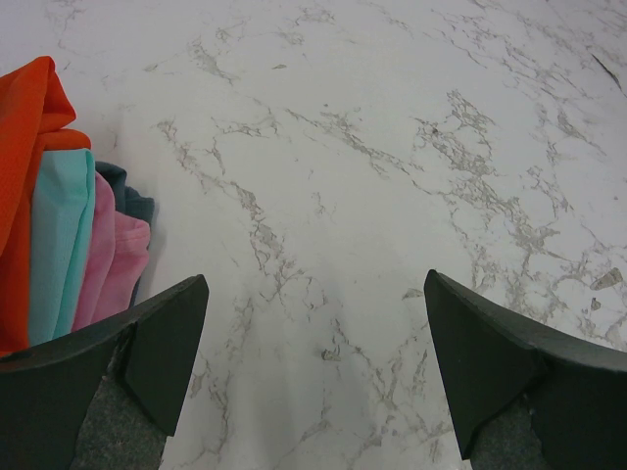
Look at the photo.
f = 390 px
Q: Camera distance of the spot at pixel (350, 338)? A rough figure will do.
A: 9 inches
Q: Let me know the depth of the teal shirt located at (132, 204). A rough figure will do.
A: 9 inches
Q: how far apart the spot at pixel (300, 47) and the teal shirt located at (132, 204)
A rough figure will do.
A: 8 inches
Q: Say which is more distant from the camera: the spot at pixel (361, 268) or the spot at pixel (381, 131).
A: the spot at pixel (381, 131)
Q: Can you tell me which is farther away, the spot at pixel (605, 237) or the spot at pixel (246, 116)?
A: the spot at pixel (246, 116)
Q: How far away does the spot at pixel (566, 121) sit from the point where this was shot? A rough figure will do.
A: 12 inches
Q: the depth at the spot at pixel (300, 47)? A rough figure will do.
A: 14 inches
